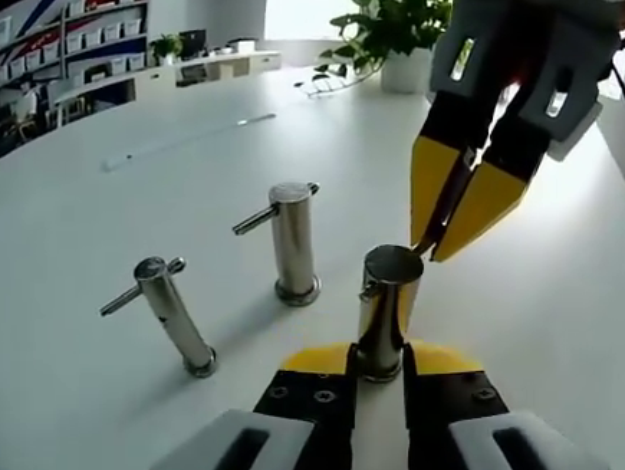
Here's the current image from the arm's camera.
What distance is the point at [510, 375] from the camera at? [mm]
around 117 millimetres
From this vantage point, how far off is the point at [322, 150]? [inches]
around 14 inches
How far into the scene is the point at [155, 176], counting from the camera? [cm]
around 31 centimetres
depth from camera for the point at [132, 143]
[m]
around 0.42 metres
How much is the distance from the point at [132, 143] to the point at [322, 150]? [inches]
around 13 inches
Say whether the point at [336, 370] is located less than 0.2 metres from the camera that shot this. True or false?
true
